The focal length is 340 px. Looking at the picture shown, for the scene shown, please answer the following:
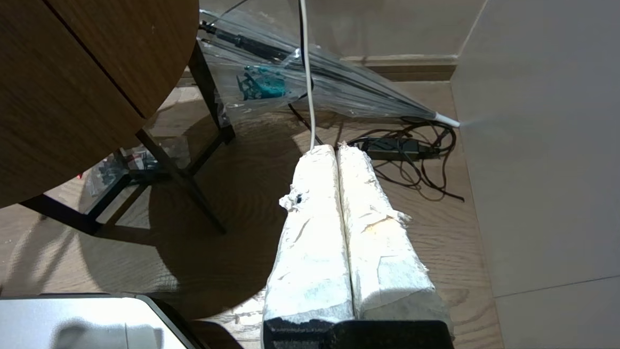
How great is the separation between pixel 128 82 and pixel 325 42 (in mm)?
569

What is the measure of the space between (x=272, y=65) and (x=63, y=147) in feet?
1.61

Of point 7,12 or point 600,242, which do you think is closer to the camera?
point 7,12

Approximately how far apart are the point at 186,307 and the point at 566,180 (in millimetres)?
675

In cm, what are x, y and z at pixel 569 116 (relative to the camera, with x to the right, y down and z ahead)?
(34.2, -7.7, 45.2)

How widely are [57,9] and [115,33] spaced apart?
0.04 meters

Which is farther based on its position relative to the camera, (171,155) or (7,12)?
(171,155)

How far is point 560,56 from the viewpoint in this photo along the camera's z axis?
0.47 metres

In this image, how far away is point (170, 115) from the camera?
0.85 m

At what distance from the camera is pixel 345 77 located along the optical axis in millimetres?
729

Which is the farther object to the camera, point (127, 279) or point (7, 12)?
point (127, 279)

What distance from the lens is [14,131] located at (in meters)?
0.24

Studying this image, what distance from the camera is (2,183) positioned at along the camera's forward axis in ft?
0.86

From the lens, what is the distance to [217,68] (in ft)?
2.25

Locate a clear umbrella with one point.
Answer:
[347,89]

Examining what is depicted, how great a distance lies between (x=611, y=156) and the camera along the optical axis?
38.8 cm

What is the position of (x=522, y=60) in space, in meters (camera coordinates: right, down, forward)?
(0.342, -0.185, 0.554)

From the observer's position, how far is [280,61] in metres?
0.71
